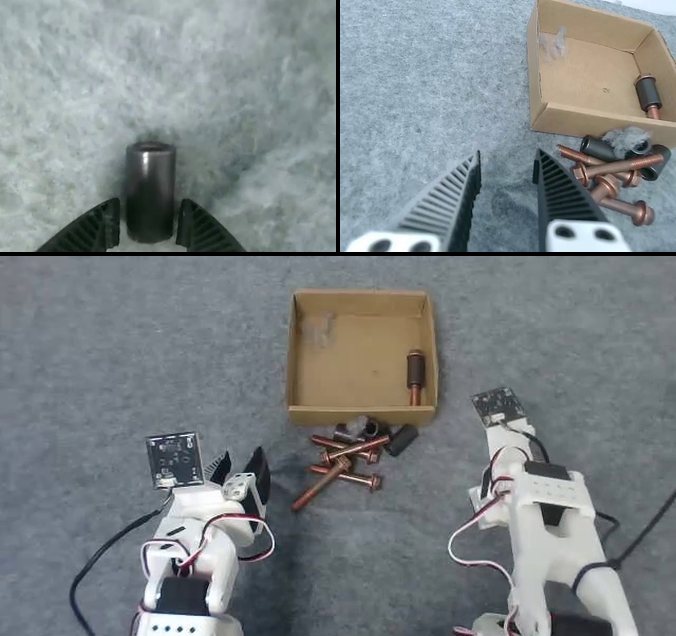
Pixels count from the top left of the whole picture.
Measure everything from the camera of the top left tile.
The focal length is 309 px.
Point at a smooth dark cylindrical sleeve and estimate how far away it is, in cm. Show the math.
Position in the image: (150, 176)
Edge pixels: (148, 243), (149, 141)
Size in pixels = √((149 - 148)² + (243 - 141)²) = 102 px
True size ≈ 3.7 cm
Depth = focal length × true size / size in pixels = 309 × 3.7 / 102 = 11.2 cm
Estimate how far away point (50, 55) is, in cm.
11.0
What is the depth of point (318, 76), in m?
0.117
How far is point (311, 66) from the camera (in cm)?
11.6
